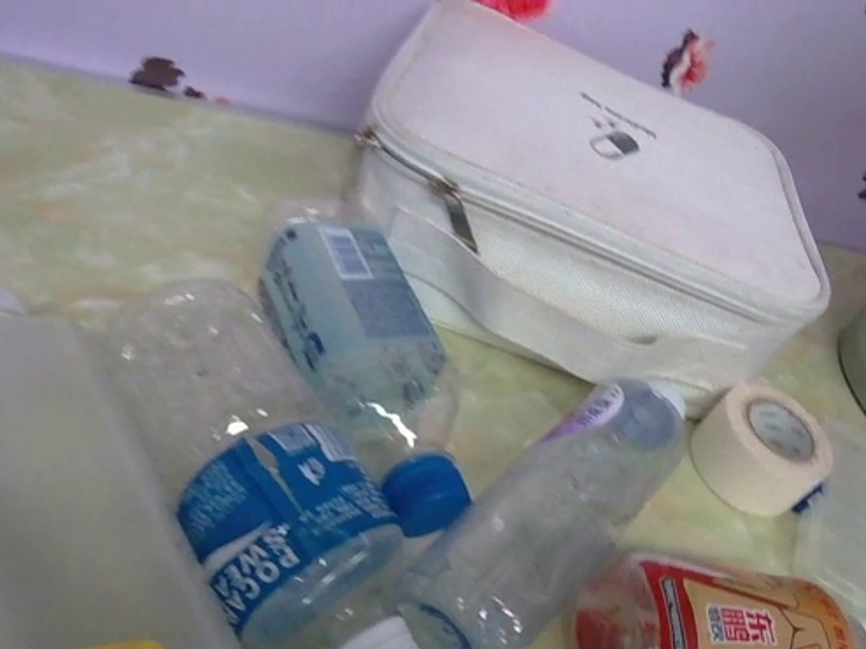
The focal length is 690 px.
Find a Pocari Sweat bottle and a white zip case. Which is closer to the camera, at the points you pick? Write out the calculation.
Pocari Sweat bottle: pixel (288, 525), depth ≈ 20.5 cm
White zip case: pixel (588, 223), depth ≈ 31.6 cm
Comparison: 20.5 < 31.6
Closer to the camera: Pocari Sweat bottle
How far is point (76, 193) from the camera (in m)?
0.341
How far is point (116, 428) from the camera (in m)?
0.213
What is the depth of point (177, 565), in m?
0.194
